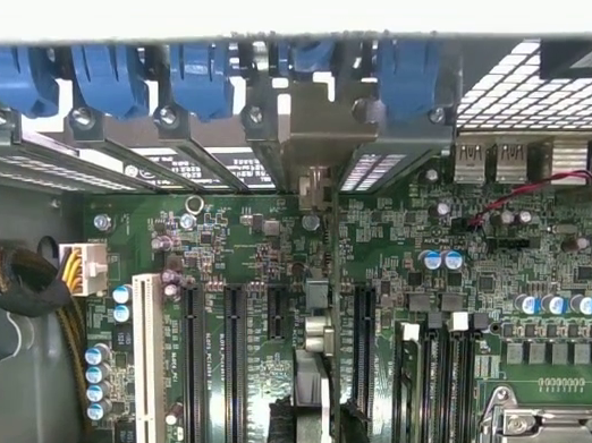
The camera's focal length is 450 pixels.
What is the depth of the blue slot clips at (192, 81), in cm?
8.7
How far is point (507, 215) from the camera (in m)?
0.194
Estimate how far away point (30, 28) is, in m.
0.061
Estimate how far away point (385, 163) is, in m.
0.129
